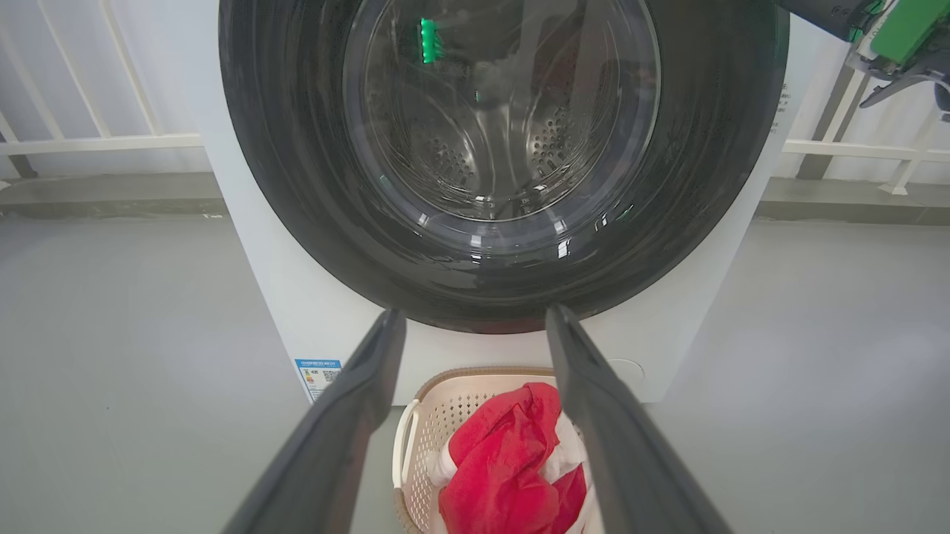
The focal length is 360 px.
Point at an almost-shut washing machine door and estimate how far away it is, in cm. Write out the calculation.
Location: (297, 186)
Edge pixels: (249, 167), (753, 167)
Span in the image = 753 - 249 = 504 px
True span ≈ 47.3 cm
Distance = focal length · true span / span in the image = 360 · 47.3 / 504 = 33.8 cm
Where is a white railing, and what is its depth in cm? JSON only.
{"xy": [99, 142], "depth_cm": 119.7}
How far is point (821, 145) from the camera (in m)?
1.237
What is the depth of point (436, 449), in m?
0.483
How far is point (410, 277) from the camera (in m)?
0.419
